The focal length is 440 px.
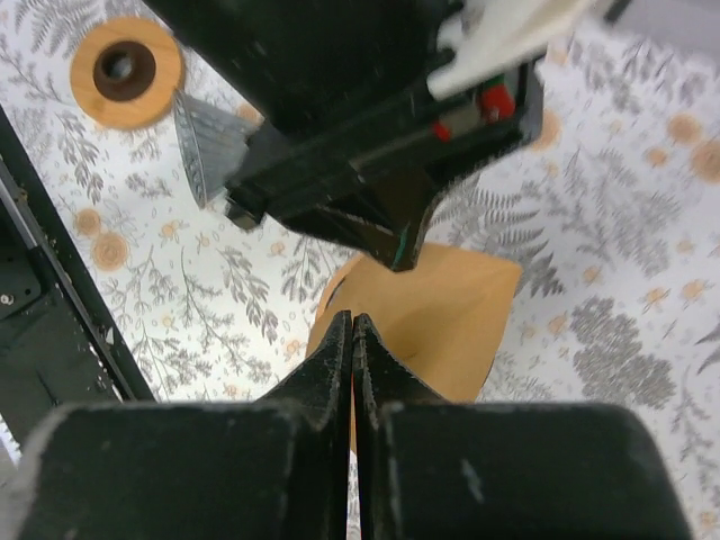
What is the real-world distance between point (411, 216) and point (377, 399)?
106 mm

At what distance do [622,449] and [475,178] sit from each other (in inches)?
16.87

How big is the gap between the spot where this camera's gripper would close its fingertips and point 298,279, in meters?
0.297

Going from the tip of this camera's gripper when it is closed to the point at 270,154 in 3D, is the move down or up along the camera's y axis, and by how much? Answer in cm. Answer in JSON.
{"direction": "up", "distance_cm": 5.3}

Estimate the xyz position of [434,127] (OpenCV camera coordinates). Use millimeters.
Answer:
(18, -34, 104)

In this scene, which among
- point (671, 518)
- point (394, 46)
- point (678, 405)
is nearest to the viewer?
point (671, 518)

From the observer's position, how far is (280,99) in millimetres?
119

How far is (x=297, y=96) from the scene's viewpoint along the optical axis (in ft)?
0.383

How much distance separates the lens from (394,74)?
0.107m

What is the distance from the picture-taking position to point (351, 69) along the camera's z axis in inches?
4.39

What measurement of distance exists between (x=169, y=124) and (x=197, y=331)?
219 millimetres

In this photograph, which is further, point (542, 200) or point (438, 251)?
point (542, 200)

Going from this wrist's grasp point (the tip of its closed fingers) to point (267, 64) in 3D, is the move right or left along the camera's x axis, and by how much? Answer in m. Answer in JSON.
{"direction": "left", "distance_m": 0.021}

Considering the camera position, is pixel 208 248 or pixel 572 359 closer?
pixel 572 359

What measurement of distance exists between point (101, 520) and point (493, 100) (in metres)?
0.101

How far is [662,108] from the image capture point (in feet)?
1.408

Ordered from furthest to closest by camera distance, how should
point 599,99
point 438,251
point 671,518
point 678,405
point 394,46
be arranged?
1. point 599,99
2. point 678,405
3. point 438,251
4. point 394,46
5. point 671,518

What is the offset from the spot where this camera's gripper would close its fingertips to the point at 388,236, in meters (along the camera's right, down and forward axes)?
(0.015, -0.033, 0.043)

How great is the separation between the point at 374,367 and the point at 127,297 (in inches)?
16.84

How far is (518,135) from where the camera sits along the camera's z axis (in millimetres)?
110

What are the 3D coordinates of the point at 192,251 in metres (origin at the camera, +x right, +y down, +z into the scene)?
(-0.169, -0.021, 0.450)

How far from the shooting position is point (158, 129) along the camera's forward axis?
0.462 metres

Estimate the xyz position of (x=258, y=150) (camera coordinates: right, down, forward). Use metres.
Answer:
(-0.032, -0.039, 0.142)

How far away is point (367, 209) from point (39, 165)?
1.511ft

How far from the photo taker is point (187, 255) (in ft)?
1.476

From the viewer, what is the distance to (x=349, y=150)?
4.56 inches
